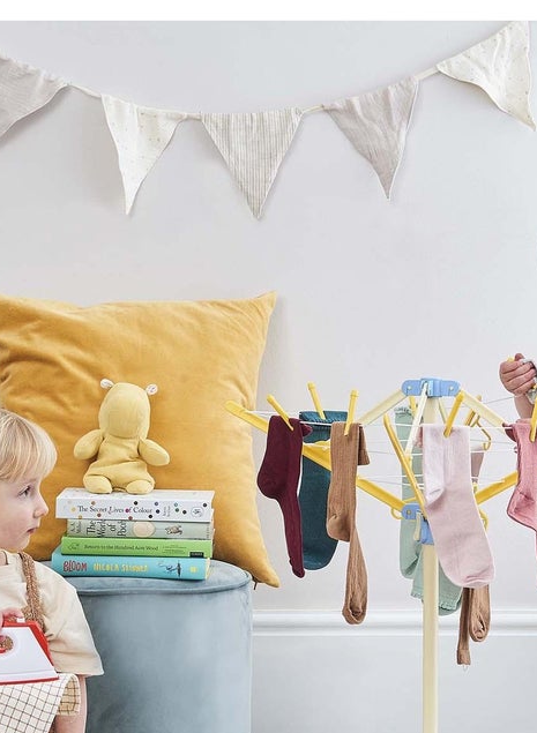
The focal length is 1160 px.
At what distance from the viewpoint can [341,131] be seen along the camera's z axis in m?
2.32

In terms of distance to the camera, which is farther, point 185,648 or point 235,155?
point 235,155

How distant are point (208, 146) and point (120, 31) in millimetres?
290

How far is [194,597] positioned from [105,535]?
0.19m

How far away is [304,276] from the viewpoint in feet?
7.65

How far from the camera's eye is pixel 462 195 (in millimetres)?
2335

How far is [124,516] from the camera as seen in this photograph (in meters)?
1.99

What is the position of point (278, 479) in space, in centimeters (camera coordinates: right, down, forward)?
(1, 16, 166)

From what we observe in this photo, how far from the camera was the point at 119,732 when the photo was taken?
1.90m

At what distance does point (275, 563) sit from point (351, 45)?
105 centimetres

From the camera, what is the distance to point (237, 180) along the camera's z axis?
7.58 feet

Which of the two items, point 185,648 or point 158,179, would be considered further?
point 158,179

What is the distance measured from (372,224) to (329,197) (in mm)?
101

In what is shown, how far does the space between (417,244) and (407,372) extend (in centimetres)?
26

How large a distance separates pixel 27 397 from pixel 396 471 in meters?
0.71

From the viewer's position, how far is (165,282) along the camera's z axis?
2322mm

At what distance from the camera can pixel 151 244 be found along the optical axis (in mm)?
2324

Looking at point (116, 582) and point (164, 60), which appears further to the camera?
point (164, 60)

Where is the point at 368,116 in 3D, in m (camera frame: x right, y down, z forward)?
(0.20, -0.50, 2.31)

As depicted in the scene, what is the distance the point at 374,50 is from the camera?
234cm

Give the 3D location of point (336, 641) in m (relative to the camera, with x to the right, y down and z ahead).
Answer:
(0.13, 0.54, 2.30)
